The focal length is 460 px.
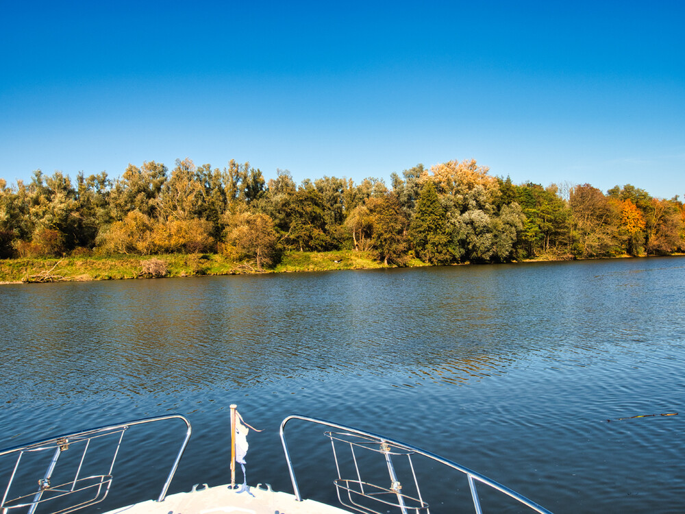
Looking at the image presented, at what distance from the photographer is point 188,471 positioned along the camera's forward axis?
10.8m

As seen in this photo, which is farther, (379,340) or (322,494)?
(379,340)

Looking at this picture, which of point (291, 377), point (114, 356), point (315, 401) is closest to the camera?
point (315, 401)

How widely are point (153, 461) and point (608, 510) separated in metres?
10.1

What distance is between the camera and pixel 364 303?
3981 centimetres

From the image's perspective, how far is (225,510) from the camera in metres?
6.82

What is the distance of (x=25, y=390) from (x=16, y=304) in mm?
32864

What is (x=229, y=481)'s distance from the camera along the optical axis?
33.9ft

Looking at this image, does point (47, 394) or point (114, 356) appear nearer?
point (47, 394)

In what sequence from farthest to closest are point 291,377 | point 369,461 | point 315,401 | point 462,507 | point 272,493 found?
point 291,377
point 315,401
point 369,461
point 462,507
point 272,493

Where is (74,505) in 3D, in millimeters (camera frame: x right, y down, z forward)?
(-5559, 5147, 9570)

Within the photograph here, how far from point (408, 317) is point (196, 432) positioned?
817 inches

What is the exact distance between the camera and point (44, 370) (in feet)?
68.1

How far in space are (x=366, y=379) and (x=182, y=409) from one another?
22.4ft

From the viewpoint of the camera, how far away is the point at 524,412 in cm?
1393

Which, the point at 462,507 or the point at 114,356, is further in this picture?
the point at 114,356

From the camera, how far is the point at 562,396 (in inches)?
599

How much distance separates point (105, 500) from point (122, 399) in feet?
24.2

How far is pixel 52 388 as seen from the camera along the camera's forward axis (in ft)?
59.1

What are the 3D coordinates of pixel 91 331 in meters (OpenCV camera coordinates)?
(-16.28, 4.82, 29.94)

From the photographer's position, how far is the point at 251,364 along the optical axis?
20.9 m

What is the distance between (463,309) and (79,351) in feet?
82.2

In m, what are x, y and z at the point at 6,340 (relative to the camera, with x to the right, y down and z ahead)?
(-19.98, 4.99, 27.45)
